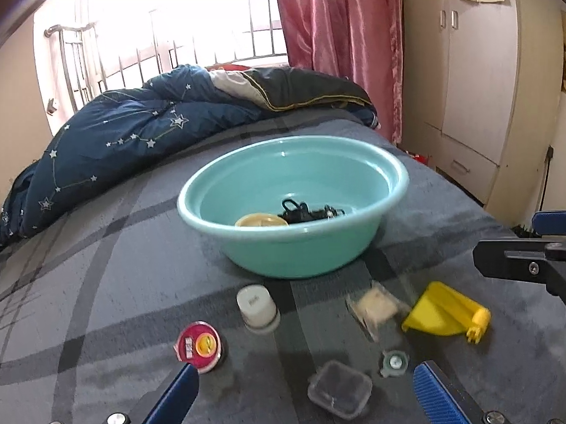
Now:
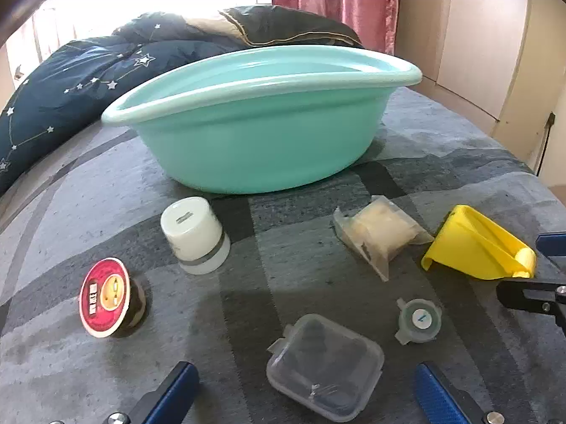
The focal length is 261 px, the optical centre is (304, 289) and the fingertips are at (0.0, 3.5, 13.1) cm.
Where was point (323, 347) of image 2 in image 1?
[338, 378]
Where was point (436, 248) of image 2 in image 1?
[412, 317]
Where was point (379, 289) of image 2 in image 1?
[372, 345]
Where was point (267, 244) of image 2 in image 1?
[304, 316]
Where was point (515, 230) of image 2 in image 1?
[476, 295]
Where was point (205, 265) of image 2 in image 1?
[266, 329]
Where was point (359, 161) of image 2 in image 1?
[365, 250]
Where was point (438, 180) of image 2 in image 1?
[422, 260]
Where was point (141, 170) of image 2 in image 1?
[200, 245]
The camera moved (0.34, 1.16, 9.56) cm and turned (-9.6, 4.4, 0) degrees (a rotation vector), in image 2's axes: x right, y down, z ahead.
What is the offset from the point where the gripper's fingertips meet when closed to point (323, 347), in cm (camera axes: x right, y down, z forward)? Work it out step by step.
Same point in image 1: (338, 378)
Lens distortion: too large to triangulate
Estimated depth ≈ 11.6 cm
Right of the camera = (x - centre x) × depth / focal length = (323 - 304) × 11.6 / 261 = 0.8 cm
Down from the camera = (y - centre y) × depth / focal length = (347 - 289) × 11.6 / 261 = 2.6 cm
Offset = (right, down, depth) - fingertips = (0.8, 2.6, 11.6) - (0.0, 3.5, 13.1) = (0.8, -0.9, -1.5) cm
Between the fingers? maybe
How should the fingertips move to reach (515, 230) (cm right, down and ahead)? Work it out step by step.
Same point in image 1: (476, 295)
Lens distortion: too large to triangulate
Estimated depth ≈ 15.4 cm
Right of the camera ≈ 17.0 cm
Down from the camera ≈ -4.7 cm
Offset = (right, down, depth) - fingertips = (17.0, -4.7, 15.4) - (0.0, 3.5, 13.1) = (17.0, -8.2, 2.3) cm
Between the fingers? no
